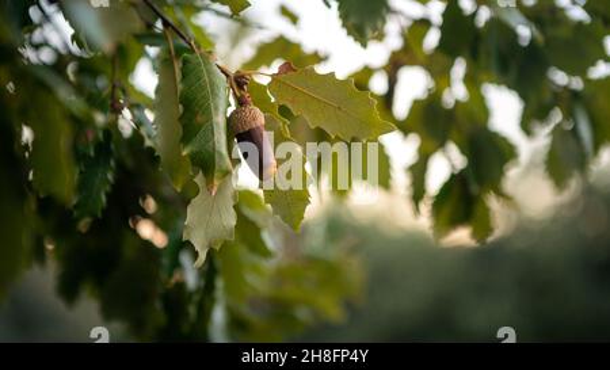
1. What's the 3D distance the yellowing leaf near (170, 122) to the acorn near (252, 138), in millimetres? Number only.
48
2. What's the distance to the acorn near (252, 138) from the camera position, in millimetres? Number only.
489
3. What's the range from the camera to the yellowing leaf near (170, 122), in millimetres? Number only.
519
4. closer one? the point at (279, 176) / the point at (129, 213)
point at (279, 176)
5. Say how far the point at (279, 176) is from the point at (129, 213). Use millimetres. Number only.
244
